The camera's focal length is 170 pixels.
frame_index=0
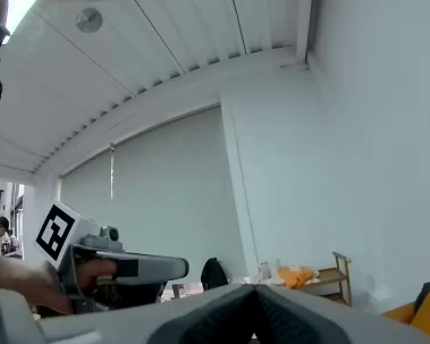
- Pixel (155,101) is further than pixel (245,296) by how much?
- Pixel (155,101) sits 2.09 metres further back.
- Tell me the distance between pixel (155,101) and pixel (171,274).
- ~2.35 metres
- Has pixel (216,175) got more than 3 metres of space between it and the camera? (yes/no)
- no
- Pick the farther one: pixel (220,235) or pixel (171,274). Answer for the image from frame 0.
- Pixel (220,235), it's more distant.
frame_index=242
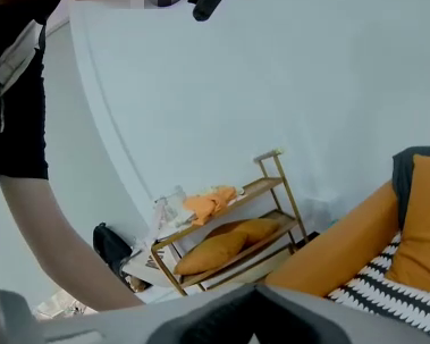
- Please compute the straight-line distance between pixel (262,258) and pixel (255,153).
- My estimate is 0.69 metres.
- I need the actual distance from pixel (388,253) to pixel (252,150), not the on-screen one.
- It comes to 0.87 metres.
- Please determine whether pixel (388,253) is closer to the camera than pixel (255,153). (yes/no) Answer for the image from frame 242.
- yes
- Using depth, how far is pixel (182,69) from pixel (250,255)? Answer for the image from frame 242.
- ~1.09 metres
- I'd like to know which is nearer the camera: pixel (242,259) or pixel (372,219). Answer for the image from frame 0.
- pixel (372,219)
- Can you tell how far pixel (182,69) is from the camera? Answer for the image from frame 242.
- Pixel (182,69) sits about 1.00 metres away.
